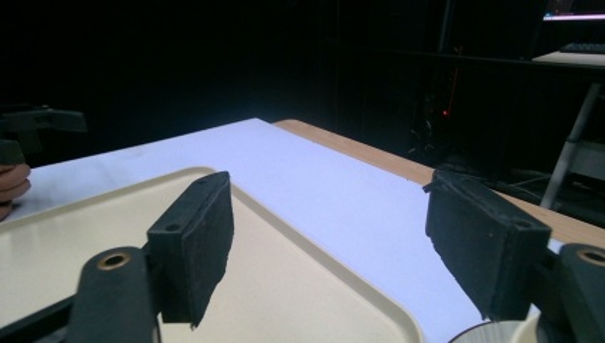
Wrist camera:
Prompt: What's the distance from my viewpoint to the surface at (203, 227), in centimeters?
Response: 7.6 centimeters

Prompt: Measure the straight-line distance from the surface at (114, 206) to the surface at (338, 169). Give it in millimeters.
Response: 304 millimeters

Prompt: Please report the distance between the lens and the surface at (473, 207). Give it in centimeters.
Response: 7.9 centimeters

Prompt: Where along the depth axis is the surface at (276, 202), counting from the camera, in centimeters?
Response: 38.8 centimeters

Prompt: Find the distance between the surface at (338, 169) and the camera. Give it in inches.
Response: 18.3 inches

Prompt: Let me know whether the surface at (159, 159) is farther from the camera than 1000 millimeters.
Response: Nope

